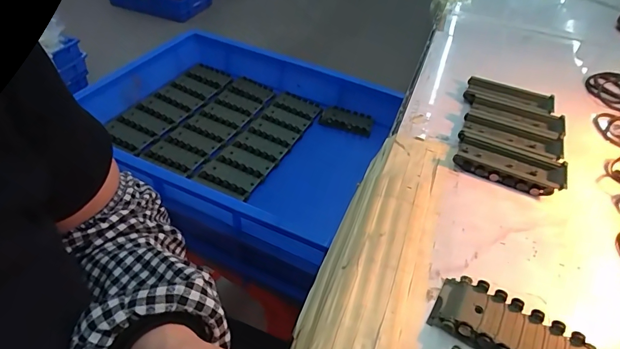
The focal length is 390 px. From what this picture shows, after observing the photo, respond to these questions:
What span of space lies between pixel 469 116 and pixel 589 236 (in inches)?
6.64

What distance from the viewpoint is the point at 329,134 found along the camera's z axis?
2.314 feet

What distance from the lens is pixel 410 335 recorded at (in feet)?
0.86

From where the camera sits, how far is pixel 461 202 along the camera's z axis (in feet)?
1.19

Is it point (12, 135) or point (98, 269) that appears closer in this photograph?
point (12, 135)

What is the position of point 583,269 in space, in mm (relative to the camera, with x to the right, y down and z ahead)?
(218, 75, 313)

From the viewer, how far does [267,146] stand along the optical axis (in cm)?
64.7

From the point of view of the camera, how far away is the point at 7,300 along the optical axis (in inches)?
10.24

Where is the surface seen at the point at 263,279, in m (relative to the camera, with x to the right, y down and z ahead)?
(-0.064, 0.146, 0.546)

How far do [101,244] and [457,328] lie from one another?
0.27 metres

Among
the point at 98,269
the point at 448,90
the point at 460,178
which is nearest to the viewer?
the point at 98,269

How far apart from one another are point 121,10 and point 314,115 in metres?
2.26

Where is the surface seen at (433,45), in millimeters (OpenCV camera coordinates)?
(194, -204, 621)

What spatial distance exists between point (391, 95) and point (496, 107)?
0.25m

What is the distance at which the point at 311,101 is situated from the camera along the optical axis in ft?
2.47

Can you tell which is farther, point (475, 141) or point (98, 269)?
point (475, 141)

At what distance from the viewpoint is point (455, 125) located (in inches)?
17.35

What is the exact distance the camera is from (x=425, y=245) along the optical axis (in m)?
0.32

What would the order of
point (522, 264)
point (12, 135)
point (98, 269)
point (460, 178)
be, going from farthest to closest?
point (460, 178) → point (522, 264) → point (98, 269) → point (12, 135)

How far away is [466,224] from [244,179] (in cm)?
34.0

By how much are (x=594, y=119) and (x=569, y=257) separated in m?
0.25

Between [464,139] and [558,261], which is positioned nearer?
[558,261]

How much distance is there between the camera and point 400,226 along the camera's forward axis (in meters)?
0.32
